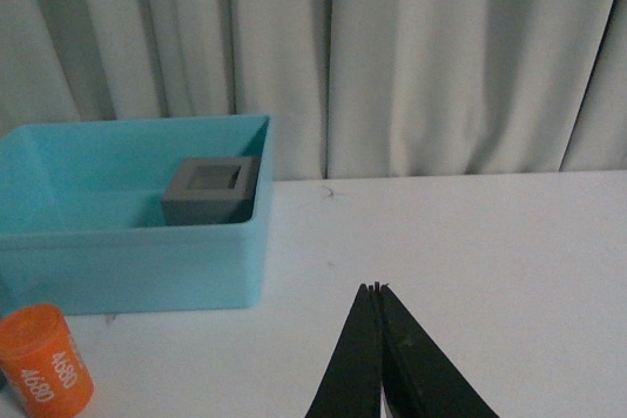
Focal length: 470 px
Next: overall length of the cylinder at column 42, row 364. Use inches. approx. 3.6 inches
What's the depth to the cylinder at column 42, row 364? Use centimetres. approx. 31.6 centimetres
